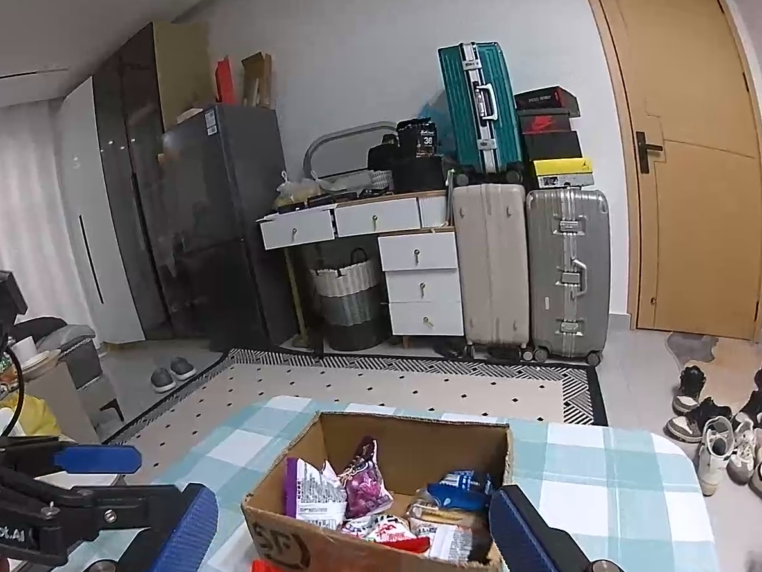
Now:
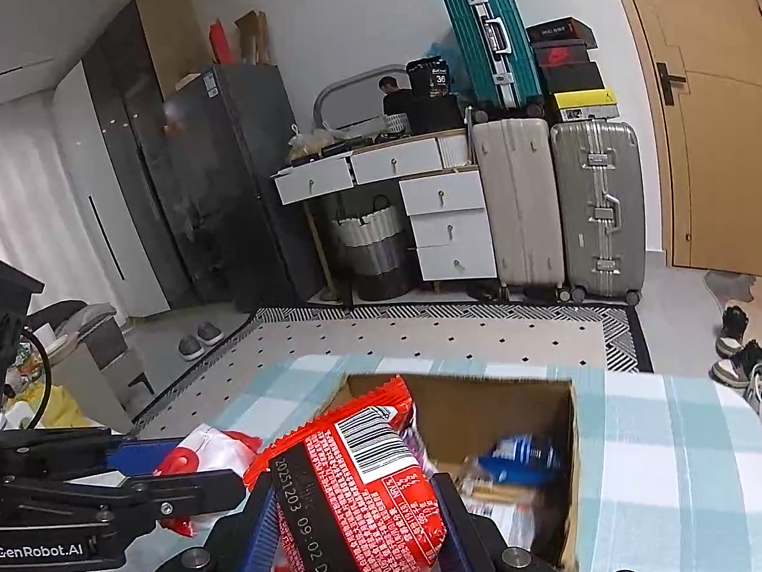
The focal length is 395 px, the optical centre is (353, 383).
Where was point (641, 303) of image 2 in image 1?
[602, 364]
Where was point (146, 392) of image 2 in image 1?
[116, 418]
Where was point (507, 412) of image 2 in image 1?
[453, 449]
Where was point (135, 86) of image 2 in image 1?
[139, 112]
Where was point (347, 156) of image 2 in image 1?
[331, 209]
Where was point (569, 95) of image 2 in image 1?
[548, 163]
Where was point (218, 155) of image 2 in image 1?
[209, 193]
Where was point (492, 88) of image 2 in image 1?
[476, 153]
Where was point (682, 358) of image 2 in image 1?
[639, 416]
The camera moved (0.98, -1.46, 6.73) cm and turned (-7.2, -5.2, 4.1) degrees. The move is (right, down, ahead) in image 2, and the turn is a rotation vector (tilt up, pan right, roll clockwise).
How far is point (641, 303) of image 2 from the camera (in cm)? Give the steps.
In image 1: (602, 364)
Lens distortion: too large to triangulate
Estimated depth ~ 150.9 cm
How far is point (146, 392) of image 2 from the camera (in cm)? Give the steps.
In image 1: (116, 418)
Lens distortion: too large to triangulate
Estimated depth ~ 198.7 cm
